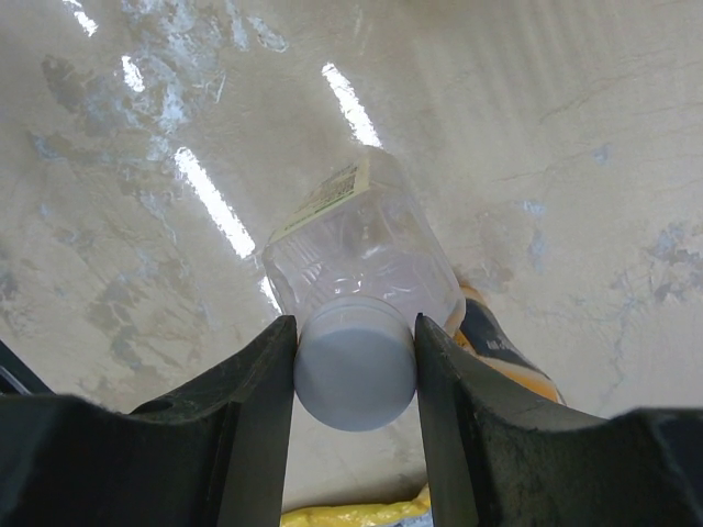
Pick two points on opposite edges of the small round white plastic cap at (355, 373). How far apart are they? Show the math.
True span ≈ 4.4 cm
Opposite edges: (355, 295), (355, 430)
Span in the image = 430 − 295 = 135 px
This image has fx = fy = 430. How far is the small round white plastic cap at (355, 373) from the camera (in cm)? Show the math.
Distance from the camera = focal length × true span ÷ span in the image = 430 × 4.4 ÷ 135 = 14.0 cm
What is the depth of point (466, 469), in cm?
7.9
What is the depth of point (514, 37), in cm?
32.1
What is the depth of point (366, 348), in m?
0.132
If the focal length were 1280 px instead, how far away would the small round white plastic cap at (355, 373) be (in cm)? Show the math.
Distance from the camera = focal length × true span ÷ span in the image = 1280 × 4.4 ÷ 135 = 41.7 cm
